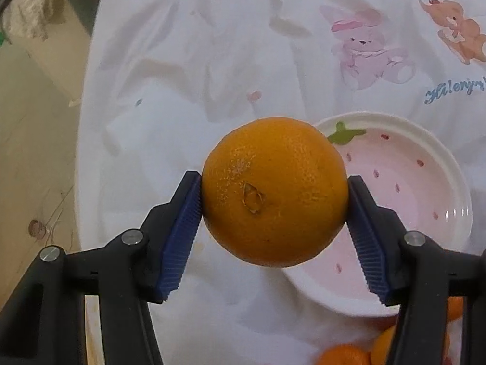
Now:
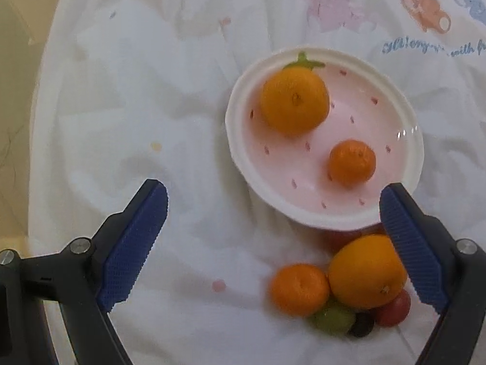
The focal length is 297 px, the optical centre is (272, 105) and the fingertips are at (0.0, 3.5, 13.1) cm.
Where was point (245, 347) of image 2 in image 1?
out of view
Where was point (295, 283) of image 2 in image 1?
[338, 364]
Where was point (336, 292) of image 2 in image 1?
out of view
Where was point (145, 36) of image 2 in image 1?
[174, 124]
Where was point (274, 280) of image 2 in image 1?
[319, 360]
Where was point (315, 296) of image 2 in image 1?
out of view
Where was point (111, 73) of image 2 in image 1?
[147, 168]
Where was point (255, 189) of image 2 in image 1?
[295, 280]
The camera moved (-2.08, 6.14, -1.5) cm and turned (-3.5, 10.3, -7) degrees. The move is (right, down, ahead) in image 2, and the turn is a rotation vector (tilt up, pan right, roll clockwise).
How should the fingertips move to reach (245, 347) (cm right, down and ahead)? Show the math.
Same point in image 1: out of view, so can't triangulate
Depth ≈ 16.4 cm
Right of the camera ≈ -2.0 cm
Down from the camera ≈ 17.9 cm
From the fingertips = (right, down, depth) - fingertips = (-2.0, 17.9, 16.4) - (0.0, 3.5, 13.1) = (-2.0, 14.4, 3.3) cm
Would the fingertips close on that exact spot? no
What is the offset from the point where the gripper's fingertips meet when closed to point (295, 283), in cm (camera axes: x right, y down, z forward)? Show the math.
Same point in image 1: (338, 364)
Lens distortion: too large to triangulate
Depth ≈ 18.9 cm
Right of the camera ≈ 1.7 cm
Down from the camera ≈ 13.0 cm
From the fingertips = (right, down, depth) - fingertips = (1.7, 13.0, 18.9) - (0.0, 3.5, 13.1) = (1.7, 9.5, 5.8) cm
Would the fingertips close on that exact spot? no
